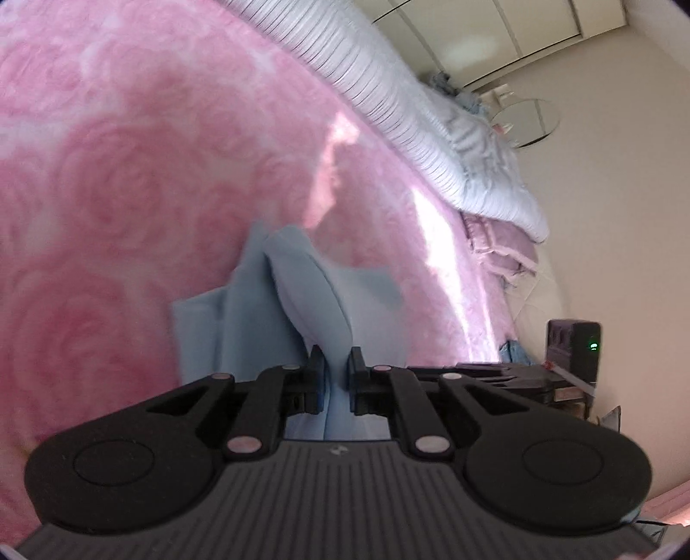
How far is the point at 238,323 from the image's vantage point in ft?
0.644

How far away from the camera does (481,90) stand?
1.813 m

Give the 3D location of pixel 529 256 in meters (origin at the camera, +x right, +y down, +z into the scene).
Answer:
(0.757, -0.070, 1.115)

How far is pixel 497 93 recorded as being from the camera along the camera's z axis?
1739 mm

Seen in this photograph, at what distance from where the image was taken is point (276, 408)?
0.248 feet

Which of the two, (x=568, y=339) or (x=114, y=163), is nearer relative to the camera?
(x=114, y=163)

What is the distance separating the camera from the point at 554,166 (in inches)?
57.35

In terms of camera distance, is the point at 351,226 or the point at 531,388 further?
the point at 351,226

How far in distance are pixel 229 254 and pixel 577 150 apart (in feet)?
6.494

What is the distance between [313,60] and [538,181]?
1.555m

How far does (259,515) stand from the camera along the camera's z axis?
4.0 centimetres

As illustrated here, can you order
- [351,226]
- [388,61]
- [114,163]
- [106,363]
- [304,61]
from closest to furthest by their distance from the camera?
[106,363]
[114,163]
[351,226]
[304,61]
[388,61]

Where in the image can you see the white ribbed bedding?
(388,73)

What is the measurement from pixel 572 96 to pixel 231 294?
7.615ft

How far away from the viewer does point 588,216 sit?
4.219 feet

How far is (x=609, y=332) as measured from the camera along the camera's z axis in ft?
3.635

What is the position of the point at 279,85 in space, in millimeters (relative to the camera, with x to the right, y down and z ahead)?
(-89, -283, 413)

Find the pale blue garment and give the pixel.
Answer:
(301,297)

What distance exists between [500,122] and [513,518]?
220.2 cm
